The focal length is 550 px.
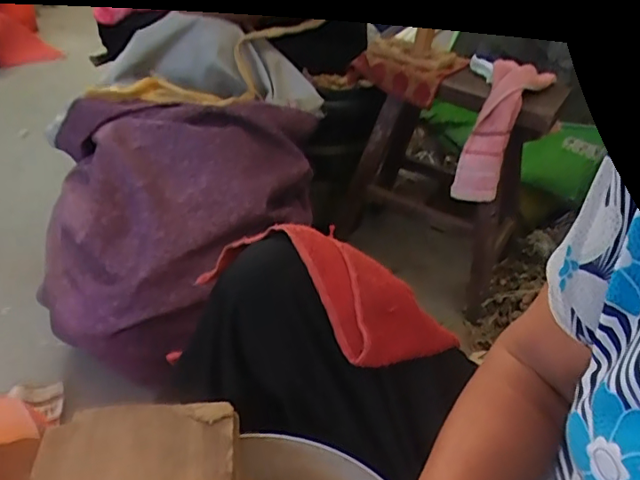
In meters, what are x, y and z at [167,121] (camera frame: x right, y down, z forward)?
(-0.211, -0.164, 0.755)

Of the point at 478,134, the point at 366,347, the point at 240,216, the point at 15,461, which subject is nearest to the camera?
the point at 366,347

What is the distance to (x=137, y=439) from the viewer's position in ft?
1.497

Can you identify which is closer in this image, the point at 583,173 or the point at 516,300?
the point at 516,300

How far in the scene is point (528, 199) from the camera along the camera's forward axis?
3.935 ft

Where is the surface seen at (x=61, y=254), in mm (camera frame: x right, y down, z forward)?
(-345, 20, 730)

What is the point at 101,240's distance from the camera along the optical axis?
2.253 ft

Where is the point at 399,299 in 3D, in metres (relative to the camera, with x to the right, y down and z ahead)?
(0.069, 0.051, 0.471)

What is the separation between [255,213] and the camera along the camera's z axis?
2.423 ft

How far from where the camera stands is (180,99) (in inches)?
31.68

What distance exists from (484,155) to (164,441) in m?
0.657

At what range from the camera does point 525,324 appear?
38.3cm

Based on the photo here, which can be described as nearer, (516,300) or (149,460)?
(149,460)

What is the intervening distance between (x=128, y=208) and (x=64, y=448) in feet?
1.056

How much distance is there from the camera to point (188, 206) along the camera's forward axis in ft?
2.282

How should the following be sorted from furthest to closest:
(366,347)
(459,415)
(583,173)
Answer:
(583,173), (366,347), (459,415)

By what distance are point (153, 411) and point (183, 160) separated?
0.361m

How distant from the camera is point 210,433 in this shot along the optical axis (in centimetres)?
46.9

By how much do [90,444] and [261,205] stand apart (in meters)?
0.382

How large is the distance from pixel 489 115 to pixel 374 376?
554mm

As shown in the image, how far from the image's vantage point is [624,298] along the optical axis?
29.3cm

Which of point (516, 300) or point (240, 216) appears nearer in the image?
point (240, 216)

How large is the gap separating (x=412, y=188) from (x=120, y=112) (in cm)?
91.5
